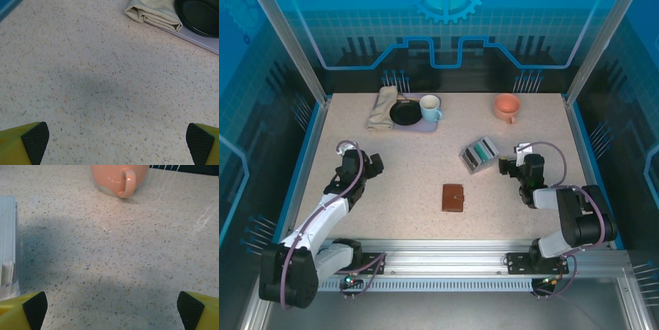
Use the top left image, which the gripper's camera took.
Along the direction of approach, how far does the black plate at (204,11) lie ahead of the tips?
12.0 in from the fingertips.
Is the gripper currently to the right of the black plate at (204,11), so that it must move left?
no
